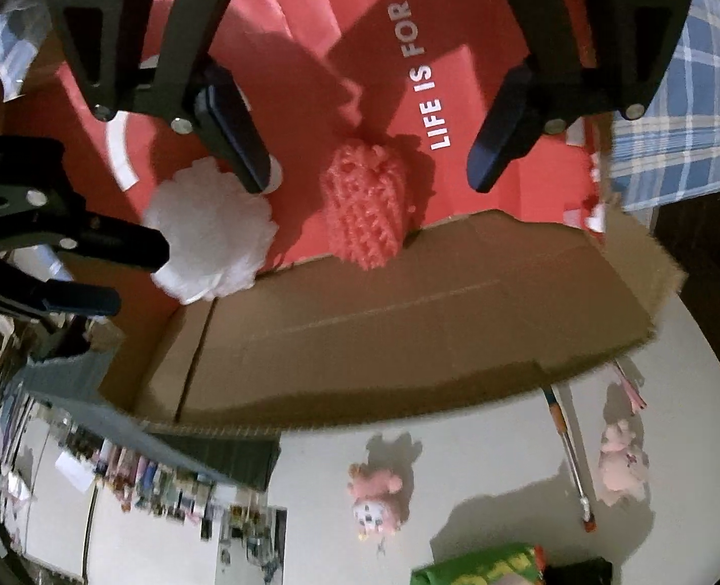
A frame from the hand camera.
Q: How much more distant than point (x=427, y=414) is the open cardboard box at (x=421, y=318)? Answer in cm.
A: 3.9 cm.
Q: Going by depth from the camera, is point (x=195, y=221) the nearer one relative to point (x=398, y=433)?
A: Yes.
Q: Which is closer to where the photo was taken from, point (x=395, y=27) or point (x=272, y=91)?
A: Point (x=395, y=27).
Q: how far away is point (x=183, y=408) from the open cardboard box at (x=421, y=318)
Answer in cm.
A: 16.1 cm.
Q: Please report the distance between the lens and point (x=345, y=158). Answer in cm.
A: 14.3 cm.
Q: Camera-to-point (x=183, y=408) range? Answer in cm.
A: 17.1 cm.
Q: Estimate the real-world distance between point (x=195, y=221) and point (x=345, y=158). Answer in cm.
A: 9.0 cm.
